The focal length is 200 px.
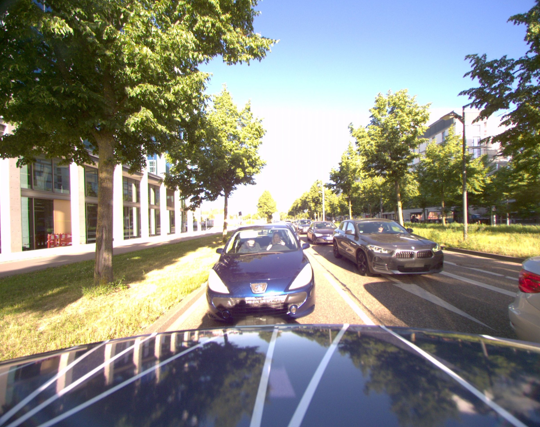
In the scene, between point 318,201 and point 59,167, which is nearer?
point 59,167

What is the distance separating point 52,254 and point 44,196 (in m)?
6.08

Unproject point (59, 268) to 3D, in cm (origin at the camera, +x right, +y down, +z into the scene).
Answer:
(-829, 218, 833)

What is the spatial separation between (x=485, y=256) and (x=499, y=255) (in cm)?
35

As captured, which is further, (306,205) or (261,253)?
(306,205)

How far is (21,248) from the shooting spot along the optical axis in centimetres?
1195

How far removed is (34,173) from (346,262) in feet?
67.7

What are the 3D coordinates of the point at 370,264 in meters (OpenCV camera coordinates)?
(2.42, 1.22, 4.77)

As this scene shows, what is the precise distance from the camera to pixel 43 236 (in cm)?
1527

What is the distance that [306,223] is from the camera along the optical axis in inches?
867

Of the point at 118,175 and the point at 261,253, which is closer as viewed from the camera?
the point at 261,253

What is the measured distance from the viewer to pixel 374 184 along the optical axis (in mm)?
42326

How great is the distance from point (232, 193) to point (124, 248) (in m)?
8.66

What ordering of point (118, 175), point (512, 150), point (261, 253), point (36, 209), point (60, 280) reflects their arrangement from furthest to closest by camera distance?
1. point (118, 175)
2. point (36, 209)
3. point (512, 150)
4. point (60, 280)
5. point (261, 253)

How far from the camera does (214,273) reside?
3286 millimetres

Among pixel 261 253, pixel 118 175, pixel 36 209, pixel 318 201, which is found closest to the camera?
pixel 261 253

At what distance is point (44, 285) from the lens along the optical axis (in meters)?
5.90

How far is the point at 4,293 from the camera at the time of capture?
5.35 meters

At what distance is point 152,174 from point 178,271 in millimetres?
22049

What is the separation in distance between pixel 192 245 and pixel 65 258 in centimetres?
624

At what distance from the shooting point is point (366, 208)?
2815 inches

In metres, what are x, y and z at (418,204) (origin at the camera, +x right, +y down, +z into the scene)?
(31.75, -1.99, 42.41)

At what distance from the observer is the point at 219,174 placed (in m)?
11.9
